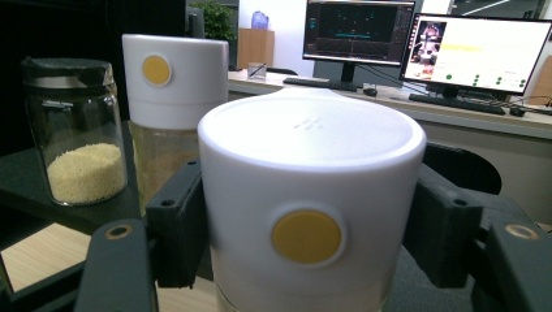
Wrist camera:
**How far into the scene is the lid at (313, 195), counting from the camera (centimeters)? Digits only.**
5.8

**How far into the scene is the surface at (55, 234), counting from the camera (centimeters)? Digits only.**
49.4

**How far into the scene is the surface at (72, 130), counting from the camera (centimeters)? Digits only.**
19.9

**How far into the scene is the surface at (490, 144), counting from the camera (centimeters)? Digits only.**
132.0

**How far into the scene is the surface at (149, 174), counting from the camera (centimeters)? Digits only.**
17.1

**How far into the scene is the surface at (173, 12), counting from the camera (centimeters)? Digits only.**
129.7

